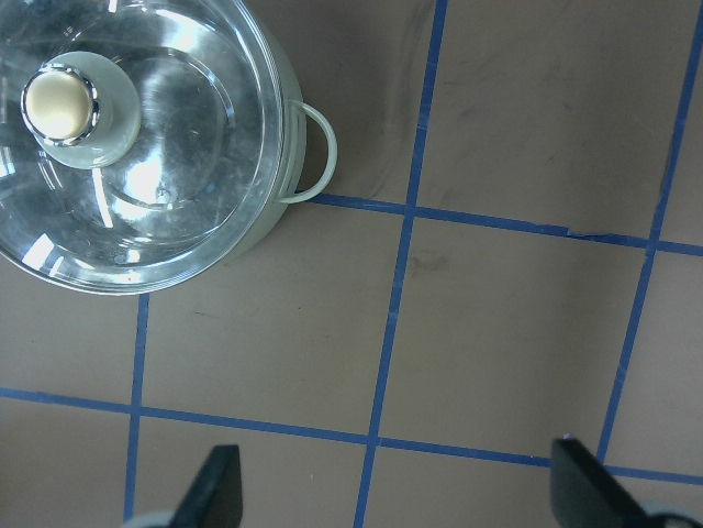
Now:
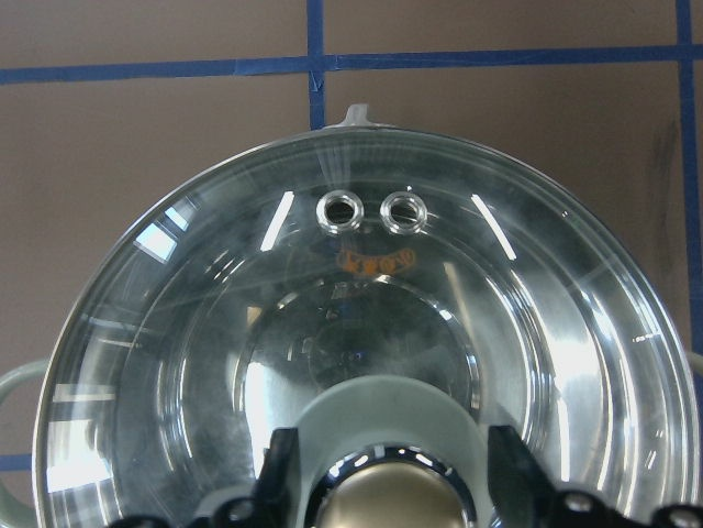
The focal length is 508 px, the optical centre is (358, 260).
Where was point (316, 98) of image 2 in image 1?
out of view
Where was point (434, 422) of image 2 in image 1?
[109, 79]
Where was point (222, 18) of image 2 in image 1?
out of view
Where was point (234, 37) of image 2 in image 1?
out of view
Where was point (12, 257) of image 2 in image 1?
out of view
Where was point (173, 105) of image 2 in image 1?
out of view
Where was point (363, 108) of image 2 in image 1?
out of view
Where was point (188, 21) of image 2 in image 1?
out of view
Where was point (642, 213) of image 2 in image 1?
[393, 58]
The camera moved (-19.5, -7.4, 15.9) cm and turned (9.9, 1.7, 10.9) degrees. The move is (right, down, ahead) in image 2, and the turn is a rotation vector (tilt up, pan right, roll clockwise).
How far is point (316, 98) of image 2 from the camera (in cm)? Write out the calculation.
Same point in image 1: out of view, so can't triangulate
Depth by eye ≈ 32.2 cm
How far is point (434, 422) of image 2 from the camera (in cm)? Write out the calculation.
Same point in image 1: (109, 79)
Lens distortion: small
With the camera's turn undone = (109, 79) rotated by (-9.9, -1.7, -10.9) degrees = (79, 220)
Disparity in x = 79 − 434 = -355 px
Pixels from centre = 79 − 358 = -279 px
Depth = (focal length × move right − pixels from centre × move ahead) ÷ disparity = (508 × (-19.5) − (-279) × 15.9) ÷ (-355) = (-9906 − (-4436.1)) ÷ (-355) = -5469.9 ÷ (-355) = 15.4 cm
